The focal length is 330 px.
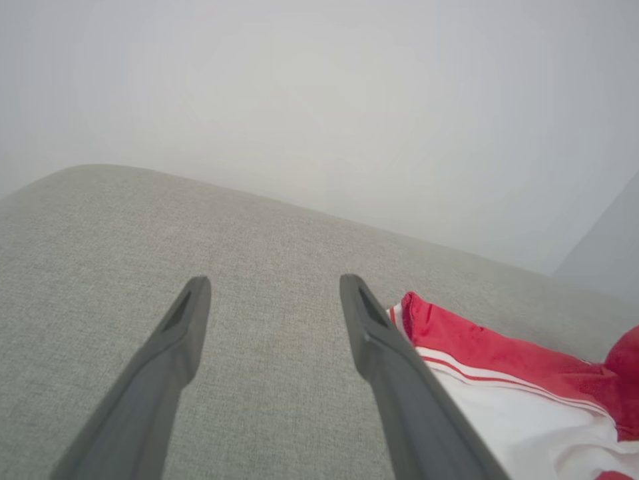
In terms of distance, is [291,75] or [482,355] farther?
[291,75]

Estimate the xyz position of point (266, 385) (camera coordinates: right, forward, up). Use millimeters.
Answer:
(-36, 220, -98)

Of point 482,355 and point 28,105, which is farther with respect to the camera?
point 28,105

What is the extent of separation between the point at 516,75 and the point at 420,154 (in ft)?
0.625

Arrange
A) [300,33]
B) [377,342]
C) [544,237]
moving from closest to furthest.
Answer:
[377,342], [300,33], [544,237]

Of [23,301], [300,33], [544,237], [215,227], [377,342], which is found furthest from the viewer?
[544,237]

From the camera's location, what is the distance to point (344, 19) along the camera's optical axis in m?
0.501

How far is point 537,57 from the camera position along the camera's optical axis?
544 millimetres

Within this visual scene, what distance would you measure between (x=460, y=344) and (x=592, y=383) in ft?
0.344

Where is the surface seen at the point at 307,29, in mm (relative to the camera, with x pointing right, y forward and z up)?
(-19, 505, 333)

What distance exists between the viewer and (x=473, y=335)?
0.291 m

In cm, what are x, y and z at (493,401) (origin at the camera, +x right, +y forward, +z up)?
(12.2, 24.6, -11.4)

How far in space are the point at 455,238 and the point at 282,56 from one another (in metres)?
0.512

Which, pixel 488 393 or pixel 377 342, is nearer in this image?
pixel 377 342

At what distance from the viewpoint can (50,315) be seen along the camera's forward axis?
20.9 cm

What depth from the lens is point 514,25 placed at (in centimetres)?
51.2

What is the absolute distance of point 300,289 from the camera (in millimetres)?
304

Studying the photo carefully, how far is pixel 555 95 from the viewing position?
583 millimetres

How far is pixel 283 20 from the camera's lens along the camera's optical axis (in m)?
0.497

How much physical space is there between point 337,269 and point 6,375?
0.271m

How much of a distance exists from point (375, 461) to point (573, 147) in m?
0.684

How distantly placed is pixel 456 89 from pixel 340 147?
21.5cm

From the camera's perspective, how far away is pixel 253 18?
0.492 metres
